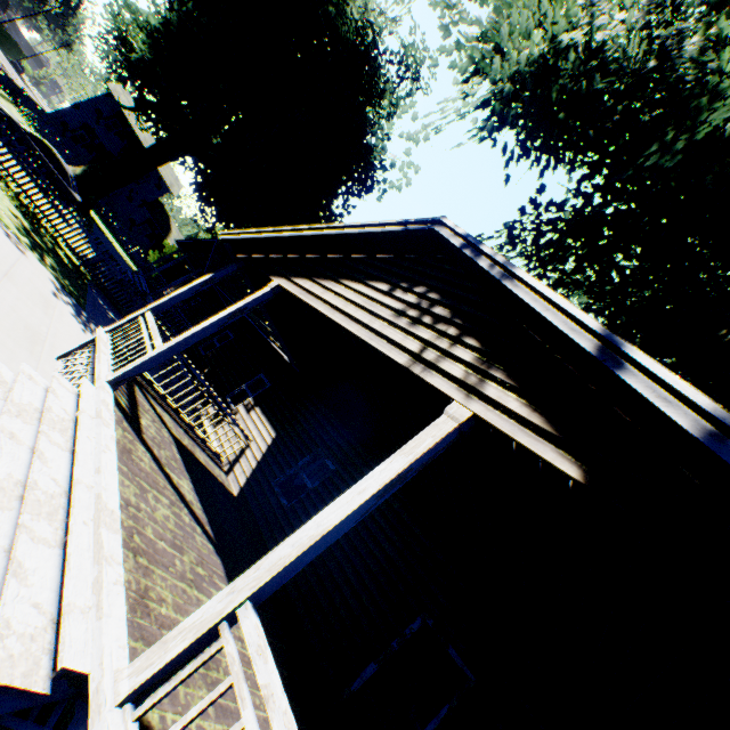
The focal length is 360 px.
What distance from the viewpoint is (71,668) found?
2.48m

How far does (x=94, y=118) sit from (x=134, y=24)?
50.5 feet

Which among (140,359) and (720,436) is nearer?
(720,436)

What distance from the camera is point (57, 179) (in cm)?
1817

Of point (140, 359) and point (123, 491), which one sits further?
point (140, 359)

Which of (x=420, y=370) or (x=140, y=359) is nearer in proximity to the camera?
(x=420, y=370)

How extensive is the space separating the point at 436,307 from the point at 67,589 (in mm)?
4642

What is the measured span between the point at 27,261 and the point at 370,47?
2573 cm

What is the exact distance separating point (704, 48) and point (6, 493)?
38.8ft

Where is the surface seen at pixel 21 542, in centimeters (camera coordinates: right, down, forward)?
(-284, 146, 301)

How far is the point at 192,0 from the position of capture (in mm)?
27734

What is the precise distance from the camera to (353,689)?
616 cm

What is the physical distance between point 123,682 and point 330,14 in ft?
111

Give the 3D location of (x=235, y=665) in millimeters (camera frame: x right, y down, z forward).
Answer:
(-890, 2067, 2510)

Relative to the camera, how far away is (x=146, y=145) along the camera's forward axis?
40875mm

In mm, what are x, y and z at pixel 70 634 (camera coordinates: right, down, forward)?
(-2122, 1941, 2627)

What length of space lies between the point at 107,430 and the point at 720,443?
6.35 metres

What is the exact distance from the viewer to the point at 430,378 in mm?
3945

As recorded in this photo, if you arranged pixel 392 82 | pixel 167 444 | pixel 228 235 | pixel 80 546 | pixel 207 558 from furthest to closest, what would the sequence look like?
pixel 392 82 → pixel 228 235 → pixel 167 444 → pixel 207 558 → pixel 80 546

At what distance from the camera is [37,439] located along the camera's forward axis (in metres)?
4.41

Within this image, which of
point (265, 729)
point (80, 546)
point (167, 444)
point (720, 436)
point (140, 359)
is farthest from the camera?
point (167, 444)

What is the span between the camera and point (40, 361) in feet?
23.2

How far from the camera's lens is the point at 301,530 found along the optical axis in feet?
10.0
